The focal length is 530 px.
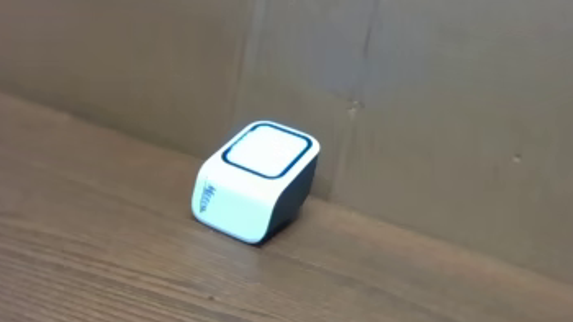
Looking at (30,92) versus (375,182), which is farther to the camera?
(30,92)

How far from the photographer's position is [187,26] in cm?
68.6

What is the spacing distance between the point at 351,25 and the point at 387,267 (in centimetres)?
27.3

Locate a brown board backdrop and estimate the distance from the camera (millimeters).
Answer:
(539,49), 536 millimeters

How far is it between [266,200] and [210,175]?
0.066m

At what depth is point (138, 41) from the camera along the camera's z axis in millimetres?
719

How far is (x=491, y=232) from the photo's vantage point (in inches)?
23.28

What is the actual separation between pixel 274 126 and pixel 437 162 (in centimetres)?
19.0

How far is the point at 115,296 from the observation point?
40.8cm

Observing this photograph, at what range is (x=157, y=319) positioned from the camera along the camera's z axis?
391 millimetres

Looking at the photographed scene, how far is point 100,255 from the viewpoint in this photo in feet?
1.503

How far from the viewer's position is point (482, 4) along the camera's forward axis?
0.548 metres

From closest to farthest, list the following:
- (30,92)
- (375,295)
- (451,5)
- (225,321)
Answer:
(225,321) → (375,295) → (451,5) → (30,92)

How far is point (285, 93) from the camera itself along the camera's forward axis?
2.147 ft

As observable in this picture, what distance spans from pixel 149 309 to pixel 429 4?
1.357 ft

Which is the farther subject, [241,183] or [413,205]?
[413,205]

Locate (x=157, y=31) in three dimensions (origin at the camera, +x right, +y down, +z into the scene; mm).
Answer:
(-162, -163, 705)

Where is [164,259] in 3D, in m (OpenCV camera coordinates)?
(-0.107, 0.087, 0.470)
